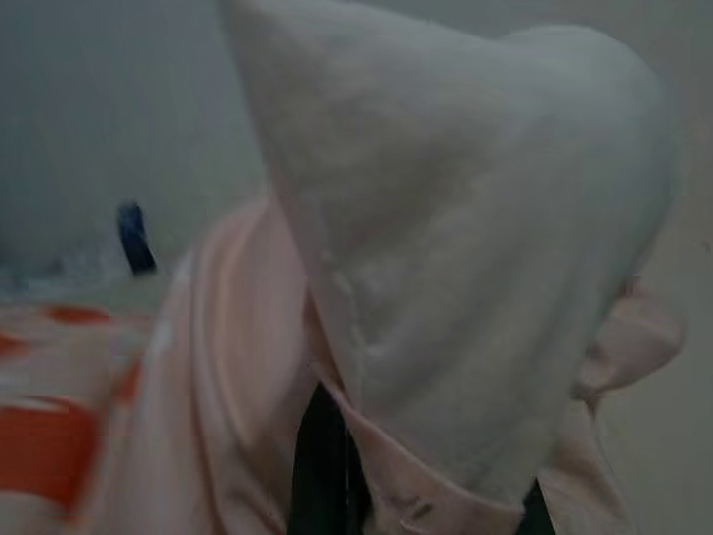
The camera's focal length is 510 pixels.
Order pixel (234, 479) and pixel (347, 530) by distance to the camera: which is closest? Pixel (347, 530).
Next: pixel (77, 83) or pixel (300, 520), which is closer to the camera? Pixel (300, 520).
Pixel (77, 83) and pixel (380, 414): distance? 39.3 in.
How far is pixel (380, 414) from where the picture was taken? 2.5 in.
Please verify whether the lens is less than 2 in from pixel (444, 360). Nope.
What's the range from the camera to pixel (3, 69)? 34.1 in.
